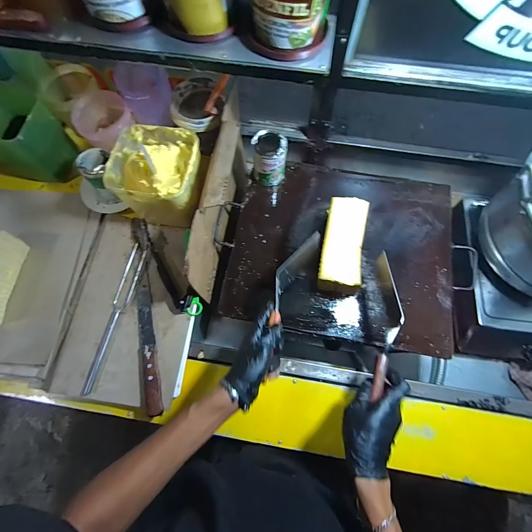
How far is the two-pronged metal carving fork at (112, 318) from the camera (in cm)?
59.2
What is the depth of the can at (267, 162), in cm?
66.3
